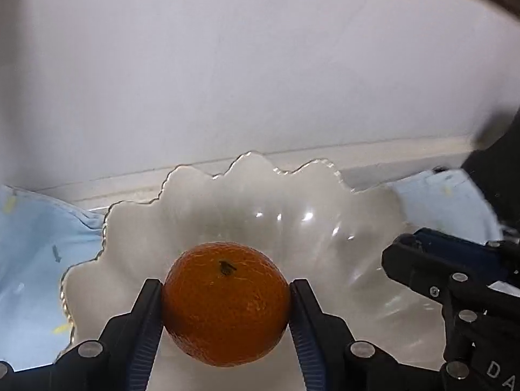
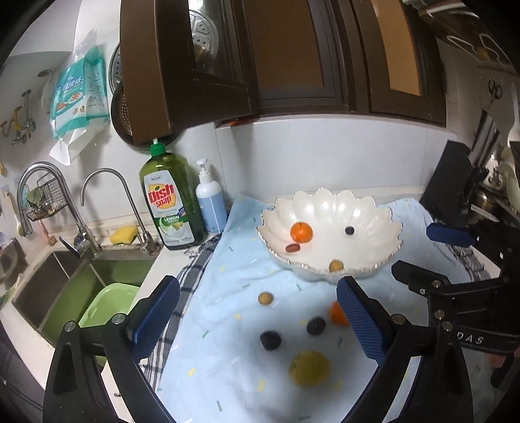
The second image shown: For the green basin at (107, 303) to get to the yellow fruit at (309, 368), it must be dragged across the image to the right.
